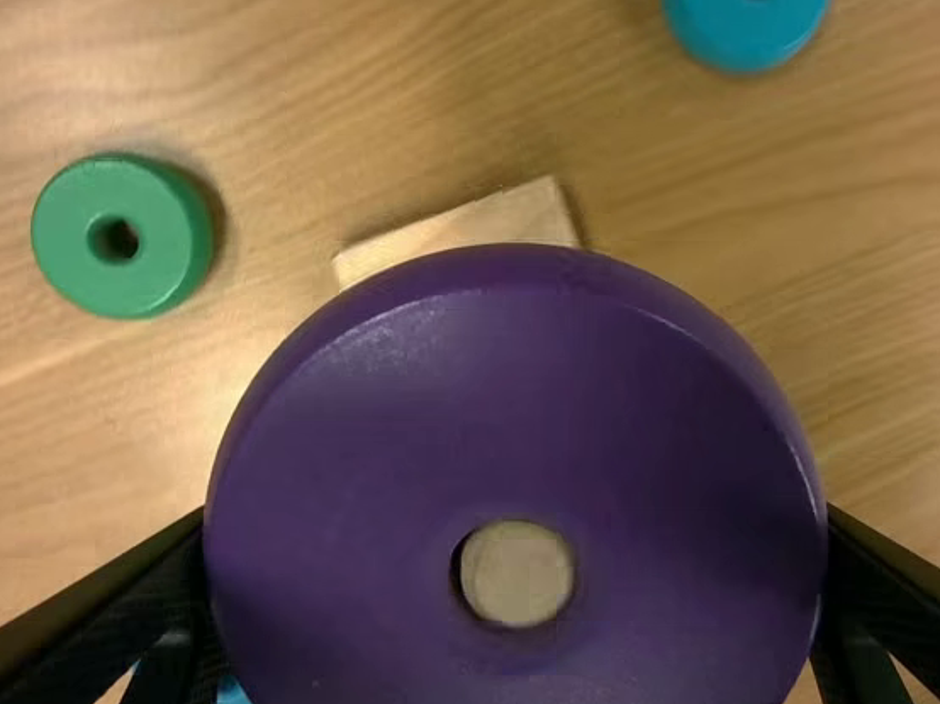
- the peg physical width: 0.013 meters
- camera depth of the peg: 0.075 meters
